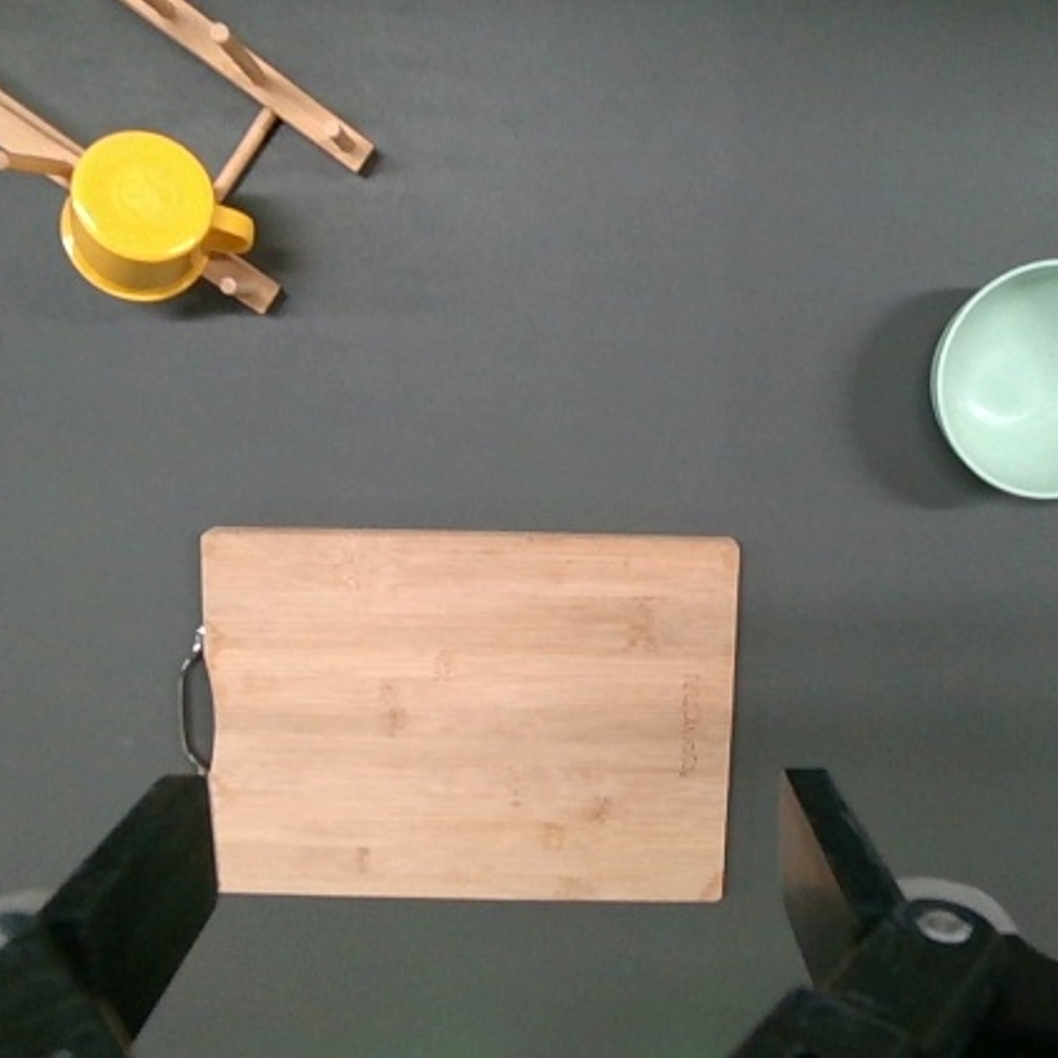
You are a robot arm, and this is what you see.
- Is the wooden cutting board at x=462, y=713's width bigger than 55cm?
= No
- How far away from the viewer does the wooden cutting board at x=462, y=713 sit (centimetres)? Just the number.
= 61.2
